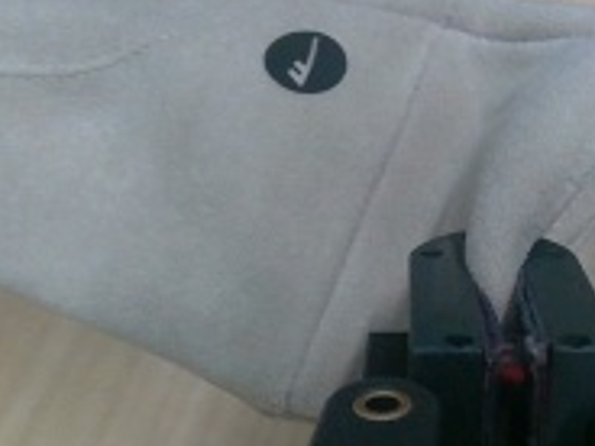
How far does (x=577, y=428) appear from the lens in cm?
7.5

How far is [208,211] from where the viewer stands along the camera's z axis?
0.15 metres

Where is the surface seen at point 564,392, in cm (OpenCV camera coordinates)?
(3.0, 1.9, 7.5)

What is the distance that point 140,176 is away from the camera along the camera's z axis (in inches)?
6.17

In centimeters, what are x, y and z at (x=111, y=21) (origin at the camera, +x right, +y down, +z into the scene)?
(-4.2, -4.6, 17.5)

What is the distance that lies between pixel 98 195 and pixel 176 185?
16mm

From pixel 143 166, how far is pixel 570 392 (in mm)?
108

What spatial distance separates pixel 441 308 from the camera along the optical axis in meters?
0.09

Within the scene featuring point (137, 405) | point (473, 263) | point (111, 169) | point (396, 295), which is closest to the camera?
point (473, 263)

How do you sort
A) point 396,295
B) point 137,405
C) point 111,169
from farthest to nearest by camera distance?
1. point 137,405
2. point 111,169
3. point 396,295

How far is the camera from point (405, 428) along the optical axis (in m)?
0.07

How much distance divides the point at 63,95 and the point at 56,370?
147 mm

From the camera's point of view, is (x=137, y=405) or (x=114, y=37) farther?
(x=137, y=405)

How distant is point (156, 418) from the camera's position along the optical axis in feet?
0.86

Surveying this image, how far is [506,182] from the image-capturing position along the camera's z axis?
0.12m

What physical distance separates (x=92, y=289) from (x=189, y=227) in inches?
0.86

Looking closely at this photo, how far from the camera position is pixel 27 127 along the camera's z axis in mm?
164

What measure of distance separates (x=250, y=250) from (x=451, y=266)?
0.164 feet

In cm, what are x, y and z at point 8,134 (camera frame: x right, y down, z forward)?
(-6.0, -1.8, 16.3)

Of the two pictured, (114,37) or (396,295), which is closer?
(396,295)

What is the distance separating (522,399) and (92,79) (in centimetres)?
12.5

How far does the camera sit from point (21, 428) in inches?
10.67
